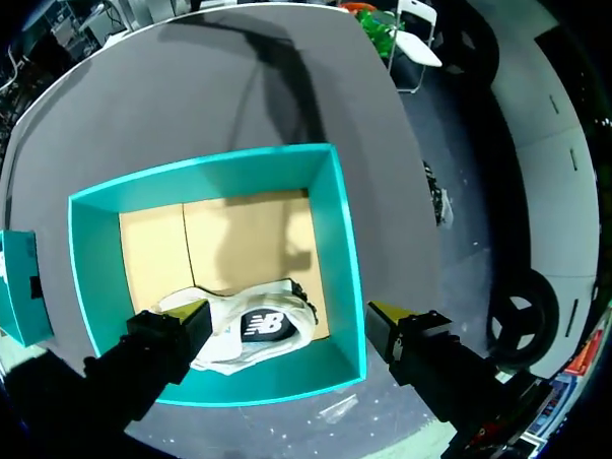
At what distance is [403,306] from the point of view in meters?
0.395

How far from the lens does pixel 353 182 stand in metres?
0.385

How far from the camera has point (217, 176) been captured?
24.2 centimetres

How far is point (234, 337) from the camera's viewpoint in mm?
218

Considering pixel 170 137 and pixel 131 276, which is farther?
pixel 170 137

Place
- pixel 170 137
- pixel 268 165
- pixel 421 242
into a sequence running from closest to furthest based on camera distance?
pixel 268 165, pixel 170 137, pixel 421 242

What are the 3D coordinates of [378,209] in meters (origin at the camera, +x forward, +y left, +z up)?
(0.392, -0.137, 0.037)

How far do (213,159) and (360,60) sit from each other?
489mm

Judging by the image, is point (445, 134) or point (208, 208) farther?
point (445, 134)

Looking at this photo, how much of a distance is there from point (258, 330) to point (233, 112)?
38.1cm

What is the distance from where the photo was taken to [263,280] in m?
0.336

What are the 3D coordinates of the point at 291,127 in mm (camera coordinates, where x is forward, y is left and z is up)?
(368, 25, 190)

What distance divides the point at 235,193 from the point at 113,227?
241mm

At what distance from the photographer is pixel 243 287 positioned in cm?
32.9

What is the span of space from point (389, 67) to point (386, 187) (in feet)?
4.526

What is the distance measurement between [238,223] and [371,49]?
1.961 feet

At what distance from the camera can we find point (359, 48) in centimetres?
42.2

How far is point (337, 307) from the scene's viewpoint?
29.3 cm

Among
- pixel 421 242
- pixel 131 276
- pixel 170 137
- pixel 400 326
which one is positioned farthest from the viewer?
pixel 421 242

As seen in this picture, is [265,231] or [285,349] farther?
[265,231]

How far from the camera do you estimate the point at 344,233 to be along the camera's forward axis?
23.4 centimetres

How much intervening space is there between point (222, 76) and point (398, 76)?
5.828 ft

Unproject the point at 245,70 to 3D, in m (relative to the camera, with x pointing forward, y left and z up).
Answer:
(0.356, 0.128, 0.342)
